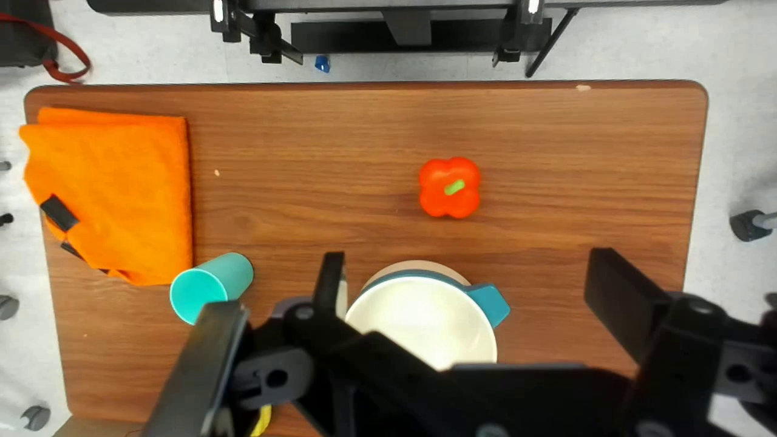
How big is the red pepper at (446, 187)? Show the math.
Real span ~ 4.2 cm
Endpoints: (421, 187), (478, 187)
Span in the image = 478 - 421 = 57 px
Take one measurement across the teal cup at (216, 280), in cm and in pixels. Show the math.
Real span ~ 7.3 cm
Endpoints: (172, 306), (249, 262)
Span in the image = sqrt((249 - 172)**2 + (306 - 262)**2) = 89 px
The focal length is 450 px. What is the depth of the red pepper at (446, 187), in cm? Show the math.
Distance = focal length * real span / span in the image = 450 * 4.2 / 57 = 33.2 cm
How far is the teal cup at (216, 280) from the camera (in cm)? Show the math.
Distance = focal length * real span / span in the image = 450 * 7.3 / 89 = 36.9 cm
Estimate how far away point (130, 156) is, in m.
0.400
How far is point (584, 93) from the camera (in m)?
0.360
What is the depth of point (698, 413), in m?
0.073
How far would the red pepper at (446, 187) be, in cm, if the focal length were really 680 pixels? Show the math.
Distance = focal length * real span / span in the image = 680 * 4.2 / 57 = 50.1 cm
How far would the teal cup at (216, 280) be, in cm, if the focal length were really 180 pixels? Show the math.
Distance = focal length * real span / span in the image = 180 * 7.3 / 89 = 14.8 cm
